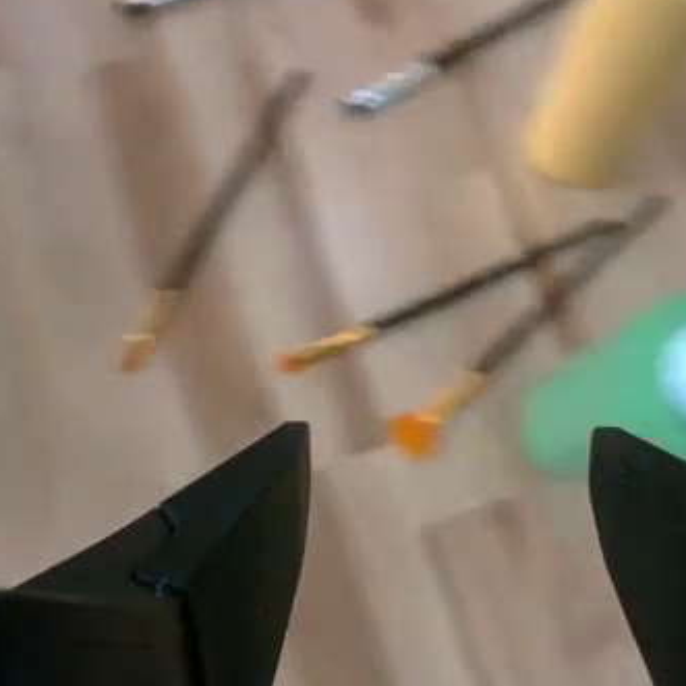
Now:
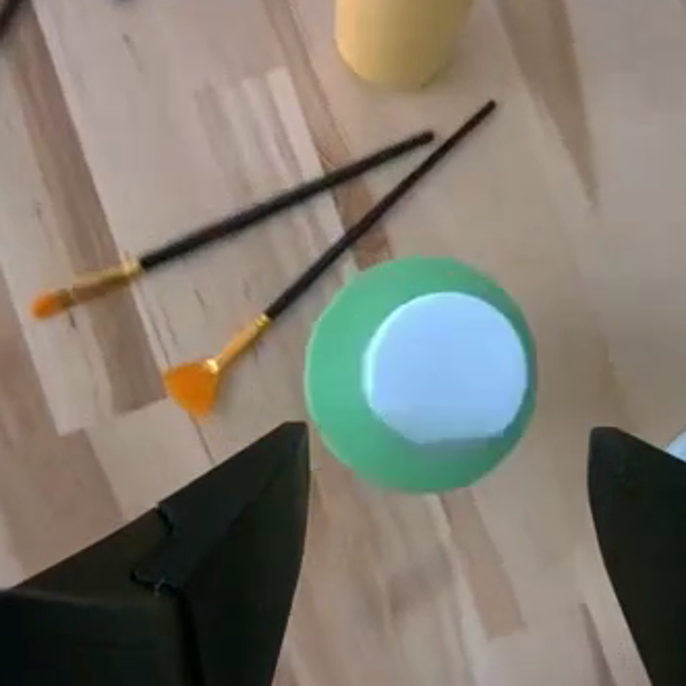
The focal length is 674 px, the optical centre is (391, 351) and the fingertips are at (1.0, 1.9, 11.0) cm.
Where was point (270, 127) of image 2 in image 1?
[475, 218]
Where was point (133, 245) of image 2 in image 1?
[366, 312]
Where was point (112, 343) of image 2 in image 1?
[346, 395]
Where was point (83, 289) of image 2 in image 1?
[322, 349]
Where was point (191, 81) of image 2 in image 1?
[409, 183]
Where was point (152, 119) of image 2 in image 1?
[379, 213]
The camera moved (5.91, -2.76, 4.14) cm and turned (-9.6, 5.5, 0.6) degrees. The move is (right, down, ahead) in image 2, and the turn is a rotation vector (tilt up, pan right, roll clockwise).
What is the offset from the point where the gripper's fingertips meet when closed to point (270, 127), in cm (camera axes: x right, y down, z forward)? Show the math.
Same point in image 1: (475, 218)
Lens distortion: small
Without the rotation = (475, 218) rotated by (9.6, -5.5, -0.6) degrees = (410, 96)
Parallax in x = 410 - 270 = 140 px
Pixels from centre = 410 - 391 = 19 px
Depth = (focal length · move right - pixels from centre · move ahead) / parallax = (674 · 5.91 - 19 · 4.14) / 140 = (3983.34 - 78.66) / 140 = 3904.68 / 140 = 27.9 cm
Right of the camera = (x - centre x) · depth / focal length = (270 - 391) · 27.9 / 674 = -5.0 cm
Down from the camera = (y - centre y) · depth / focal length = (127 - 351) · 27.9 / 674 = -9.3 cm
From the fingertips = (right, down, depth) - fingertips = (-5.0, -9.3, 27.9) - (1.0, 1.9, 11.0) = (-6.0, -11.2, 16.9) cm
Between the fingers? no
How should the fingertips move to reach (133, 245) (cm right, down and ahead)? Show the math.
Same point in image 1: (366, 312)
Lens distortion: small
Without the rotation = (366, 312) rotated by (9.6, -5.5, -0.6) degrees = (298, 196)
Parallax in x = 298 - 133 = 165 px
Pixels from centre = 298 - 391 = -93 px
Depth = (focal length · move right - pixels from centre · move ahead) / parallax = (674 · 5.91 - (-93) · 4.14) / 165 = (3983.34 - (-385.02)) / 165 = 4368.36 / 165 = 26.5 cm
Right of the camera = (x - centre x) · depth / focal length = (133 - 391) · 26.5 / 674 = -10.1 cm
Down from the camera = (y - centre y) · depth / focal length = (245 - 351) · 26.5 / 674 = -4.2 cm
From the fingertips = (right, down, depth) - fingertips = (-10.1, -4.2, 26.5) - (1.0, 1.9, 11.0) = (-11.1, -6.1, 15.5) cm
Between the fingers? no
